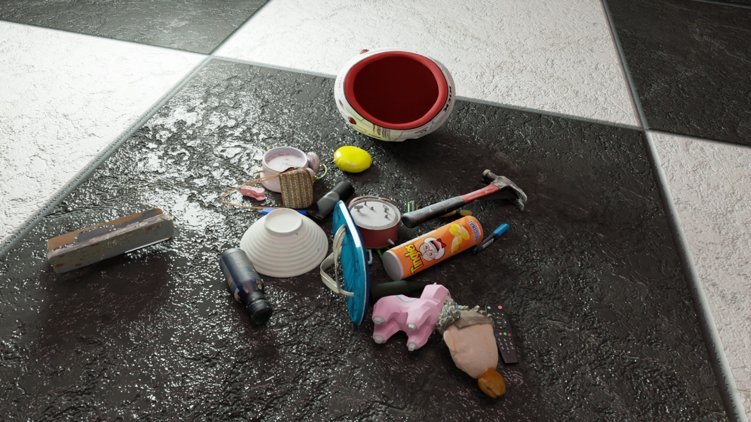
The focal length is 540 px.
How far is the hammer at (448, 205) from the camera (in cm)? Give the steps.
Edge pixels: (401, 216), (527, 196)
Physical size across the view: about 28.0 cm
Size in the image = sqrt((527 - 401)^2 + (216 - 196)^2) = 128 px
Depth = focal length * physical size / size in the image = 540 * 28.0 / 128 = 118.1 cm
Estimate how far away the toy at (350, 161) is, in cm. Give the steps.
Edge pixels: (333, 159), (372, 159)
Physical size across the view: about 9.2 cm
Size in the image = 372 - 333 = 39 px
Depth = focal length * physical size / size in the image = 540 * 9.2 / 39 = 127.4 cm
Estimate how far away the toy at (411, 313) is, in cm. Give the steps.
Edge pixels: (374, 341), (447, 289)
Physical size across the view: about 15.7 cm
Size in the image = sqrt((447 - 374)^2 + (341 - 289)^2) = 90 px
Depth = focal length * physical size / size in the image = 540 * 15.7 / 90 = 94.2 cm
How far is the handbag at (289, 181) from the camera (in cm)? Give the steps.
Edge pixels: (219, 197), (313, 197)
Physical size across the view: about 20.0 cm
Size in the image = 313 - 219 = 94 px
Depth = focal length * physical size / size in the image = 540 * 20.0 / 94 = 114.9 cm
